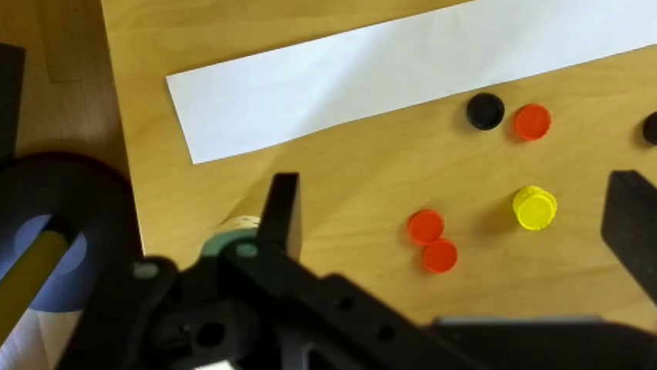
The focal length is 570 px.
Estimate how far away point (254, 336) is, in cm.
11.4
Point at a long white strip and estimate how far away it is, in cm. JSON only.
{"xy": [254, 101], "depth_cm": 45.1}
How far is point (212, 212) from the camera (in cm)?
46.8
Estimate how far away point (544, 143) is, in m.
0.502
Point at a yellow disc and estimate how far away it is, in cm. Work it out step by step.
Pixel: (533, 203)
Edge pixels: (525, 187), (545, 226)
Size in the image = √((545 - 525)² + (226 - 187)²) = 44 px
Actual size ≈ 3.8 cm
Depth = focal length × actual size / size in the image = 570 × 3.8 / 44 = 49.2 cm
